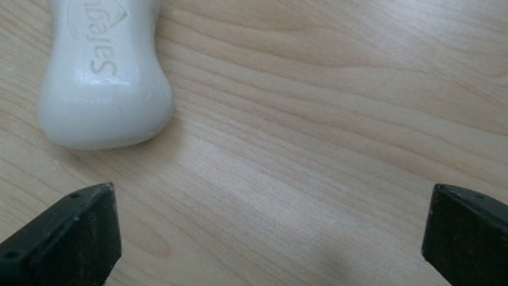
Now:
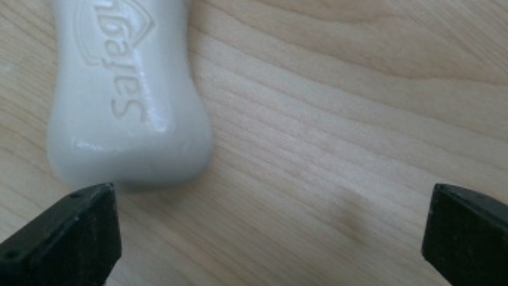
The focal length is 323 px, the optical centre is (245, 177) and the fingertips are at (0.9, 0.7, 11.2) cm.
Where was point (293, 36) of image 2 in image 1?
[240, 41]
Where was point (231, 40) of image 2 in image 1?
[191, 45]
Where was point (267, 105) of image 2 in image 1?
[221, 89]
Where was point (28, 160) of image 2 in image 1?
[19, 135]
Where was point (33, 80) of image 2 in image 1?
[31, 76]
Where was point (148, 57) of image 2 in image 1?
[121, 34]
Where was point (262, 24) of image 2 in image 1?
[215, 34]
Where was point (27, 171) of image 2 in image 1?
[17, 144]
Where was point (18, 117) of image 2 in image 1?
[15, 103]
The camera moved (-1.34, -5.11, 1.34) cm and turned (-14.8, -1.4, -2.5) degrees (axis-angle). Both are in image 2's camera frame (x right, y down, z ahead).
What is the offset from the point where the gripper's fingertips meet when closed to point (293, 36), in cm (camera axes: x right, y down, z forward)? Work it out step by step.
In image 1: (240, 41)
Lens distortion: small
Without the rotation = (240, 41) rotated by (14.8, 1.4, 2.5) degrees = (257, -72)
Disparity in y = -72 − 36 = -108 px
Pixels from centre = -72 − 177 = -249 px
Depth = (focal length × move down − pixels from centre × move ahead) / disparity = (323 × (-5.11) − (-249) × 1.34) / (-108) = (-1650.53 − (-333.66)) / (-108) = -1316.87 / (-108) = 12.2 cm
Right of the camera = (x − centre x) × depth / focal length = (293 − 245) × 12.2 / 323 = 1.8 cm
Down from the camera = (y − centre y) × depth / focal length = (36 − 177) × 12.2 / 323 = -5.3 cm
Offset = (right, down, depth) − fingertips = (1.8, -5.3, 12.2) − (0.9, 0.7, 11.2) = (0.9, -6.0, 1.0) cm
Between the fingers? no
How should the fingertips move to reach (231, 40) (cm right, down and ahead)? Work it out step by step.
In image 1: (191, 45)
Lens distortion: small
Without the rotation = (191, 45) rotated by (14.8, 1.4, 2.5) degrees = (200, -68)
Disparity in y = -68 − 40 = -108 px
Pixels from centre = -68 − 177 = -245 px
Depth = (focal length × move down − pixels from centre × move ahead) / disparity = (323 × (-5.11) − (-245) × 1.34) / (-108) = (-1650.53 − (-328.3)) / (-108) = -1322.23 / (-108) = 12.2 cm
Right of the camera = (x − centre x) × depth / focal length = (231 − 245) × 12.2 / 323 = -0.5 cm
Down from the camera = (y − centre y) × depth / focal length = (40 − 177) × 12.2 / 323 = -5.2 cm
Offset = (right, down, depth) − fingertips = (-0.5, -5.2, 12.2) − (0.9, 0.7, 11.2) = (-1.4, -5.9, 1.0) cm
Between the fingers? no
